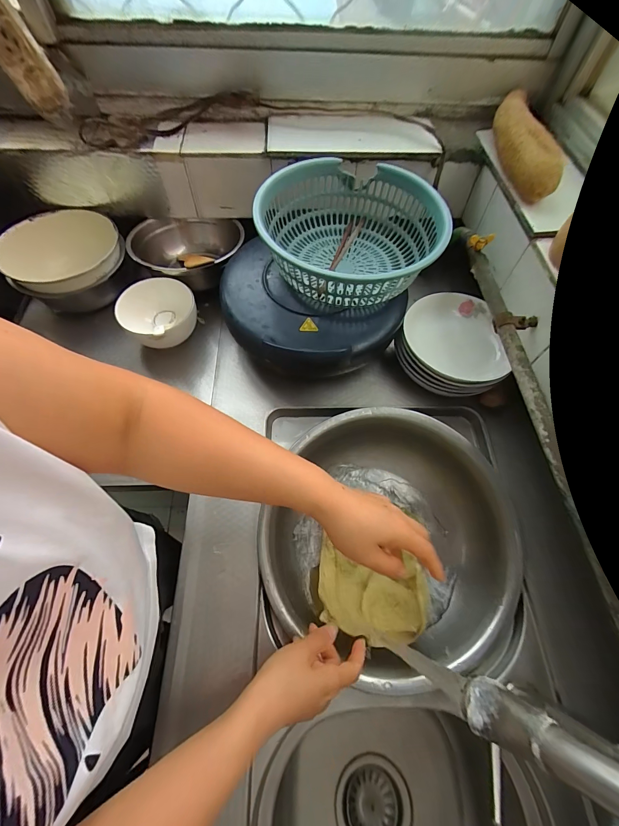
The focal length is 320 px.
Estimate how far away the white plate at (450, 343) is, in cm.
55.9
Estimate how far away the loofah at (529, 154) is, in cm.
51.4
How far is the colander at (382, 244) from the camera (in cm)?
51.5
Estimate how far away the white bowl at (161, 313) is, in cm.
58.1
